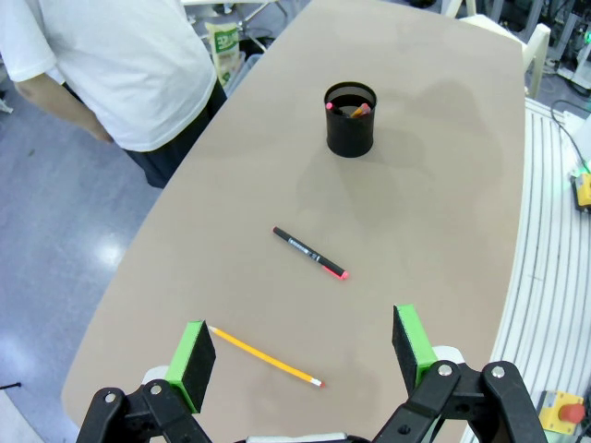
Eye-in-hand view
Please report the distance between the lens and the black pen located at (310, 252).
Approx. 0.489 m
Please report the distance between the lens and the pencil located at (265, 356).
Approx. 0.436 m
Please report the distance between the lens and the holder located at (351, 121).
Approx. 0.481 m
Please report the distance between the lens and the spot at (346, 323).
Approx. 0.448 m
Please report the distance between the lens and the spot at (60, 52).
Approx. 0.484 m
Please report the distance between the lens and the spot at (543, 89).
Approx. 1.752 m
